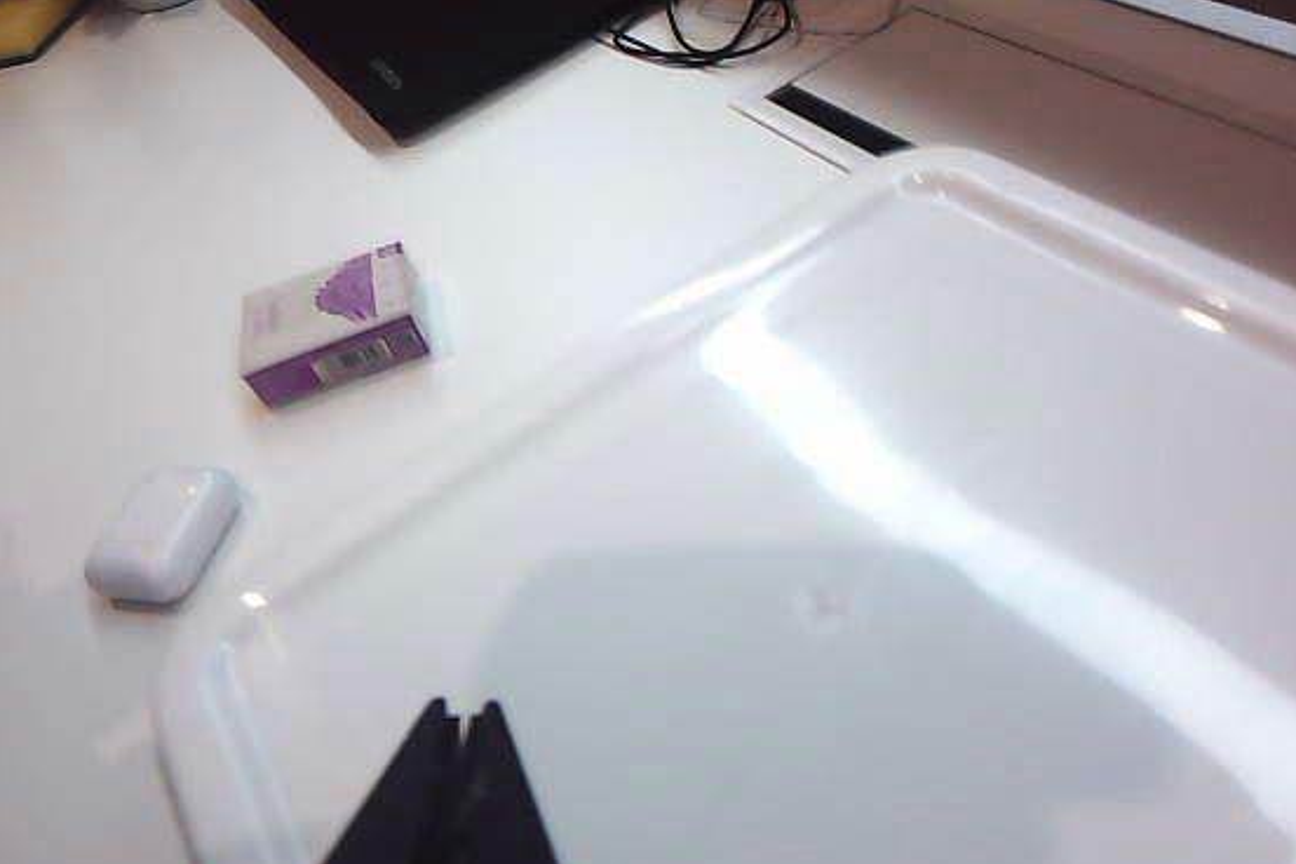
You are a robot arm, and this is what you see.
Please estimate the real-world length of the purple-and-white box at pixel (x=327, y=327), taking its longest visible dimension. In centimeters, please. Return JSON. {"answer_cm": 7.5}
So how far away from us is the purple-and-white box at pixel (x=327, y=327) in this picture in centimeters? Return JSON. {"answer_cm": 43.9}
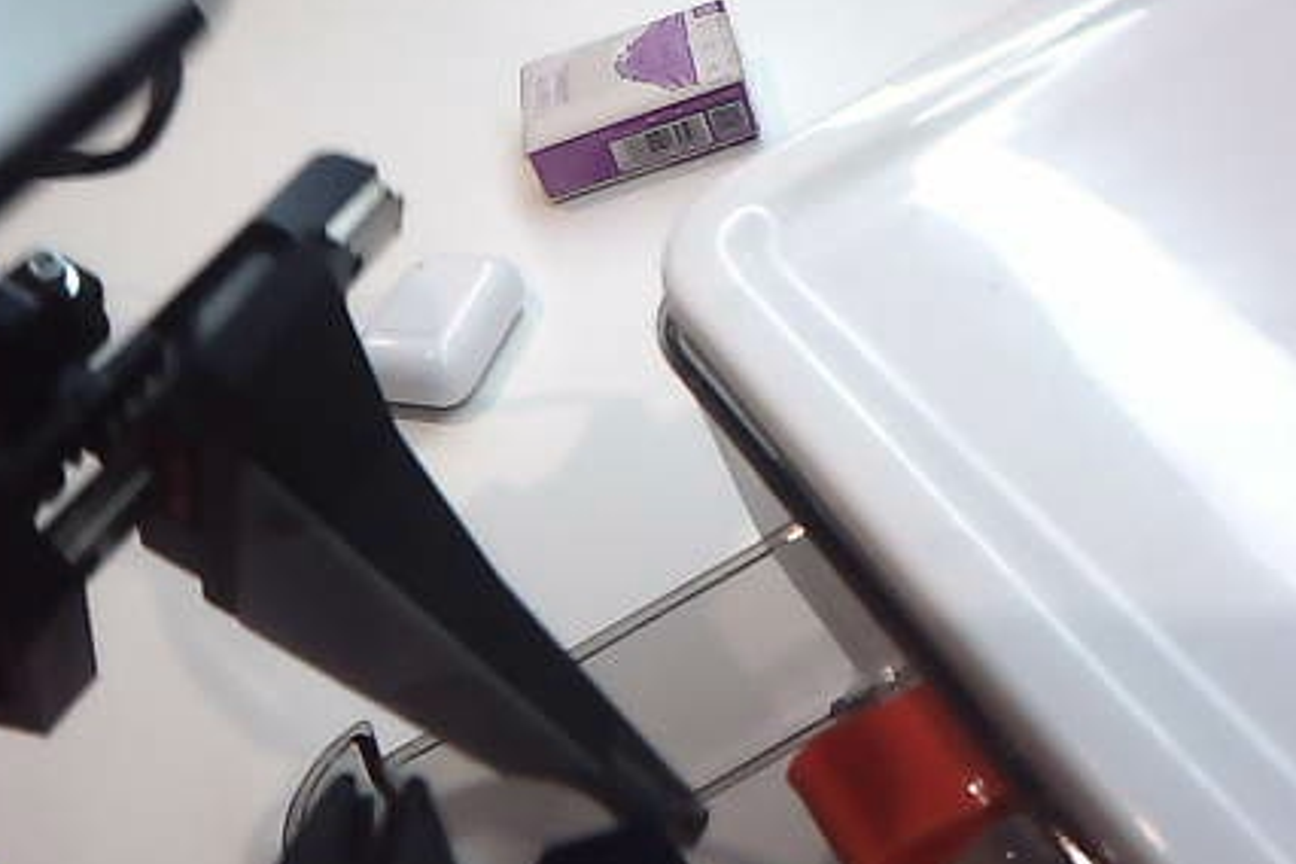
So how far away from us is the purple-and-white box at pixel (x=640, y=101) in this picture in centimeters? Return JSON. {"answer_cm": 44.6}
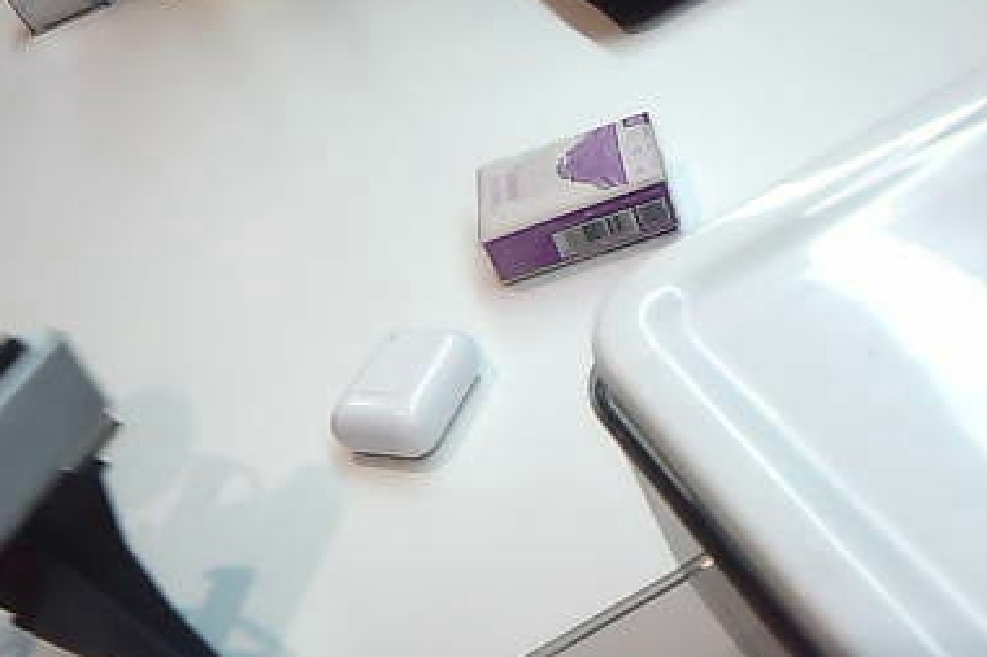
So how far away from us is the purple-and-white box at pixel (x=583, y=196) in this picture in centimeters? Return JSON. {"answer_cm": 44.9}
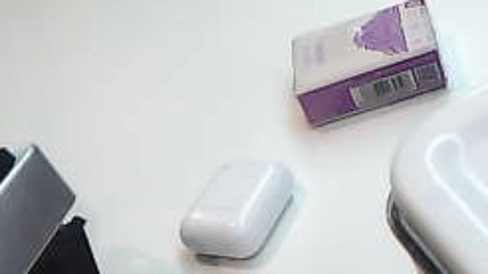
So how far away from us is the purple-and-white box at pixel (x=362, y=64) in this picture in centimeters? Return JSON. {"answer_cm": 45.1}
